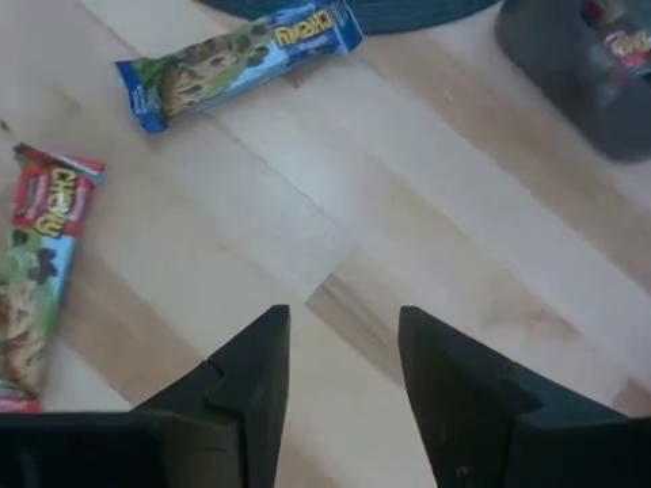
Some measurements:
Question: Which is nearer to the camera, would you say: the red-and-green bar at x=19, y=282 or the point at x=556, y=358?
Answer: Closer: the red-and-green bar at x=19, y=282

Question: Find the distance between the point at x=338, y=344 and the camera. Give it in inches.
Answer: Depth: 8.9 in.

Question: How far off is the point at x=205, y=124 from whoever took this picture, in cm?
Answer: Depth: 23.6 cm.

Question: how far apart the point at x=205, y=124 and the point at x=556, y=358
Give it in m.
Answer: Around 0.228 m, point to point.

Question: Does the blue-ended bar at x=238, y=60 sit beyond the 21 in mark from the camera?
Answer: No.

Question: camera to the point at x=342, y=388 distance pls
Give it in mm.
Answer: Around 222 mm.

